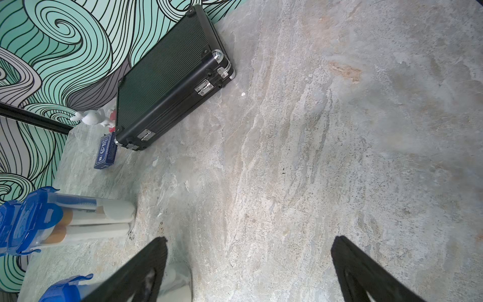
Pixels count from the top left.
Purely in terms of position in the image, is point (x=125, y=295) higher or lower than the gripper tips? Lower
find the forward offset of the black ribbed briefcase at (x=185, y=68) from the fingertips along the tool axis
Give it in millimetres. Approximately 301 millimetres
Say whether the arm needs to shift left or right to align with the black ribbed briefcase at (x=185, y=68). Left
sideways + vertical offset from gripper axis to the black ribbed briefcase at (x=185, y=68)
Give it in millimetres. Left: 123 millimetres, then up: 72 millimetres
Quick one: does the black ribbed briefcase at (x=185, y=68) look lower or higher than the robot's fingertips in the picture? Higher
